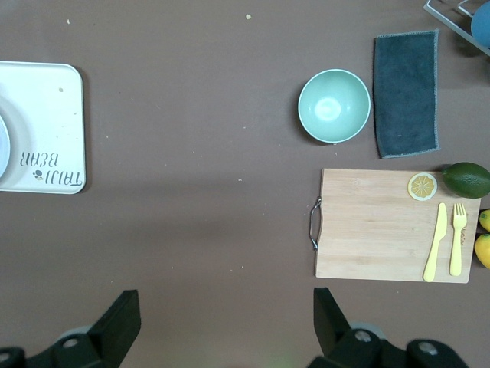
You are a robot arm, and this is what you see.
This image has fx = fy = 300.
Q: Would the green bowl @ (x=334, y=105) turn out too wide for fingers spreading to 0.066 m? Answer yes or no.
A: Yes.
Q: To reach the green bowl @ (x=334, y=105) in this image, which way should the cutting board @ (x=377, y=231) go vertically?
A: Up.
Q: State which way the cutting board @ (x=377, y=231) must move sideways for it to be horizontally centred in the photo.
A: Left.
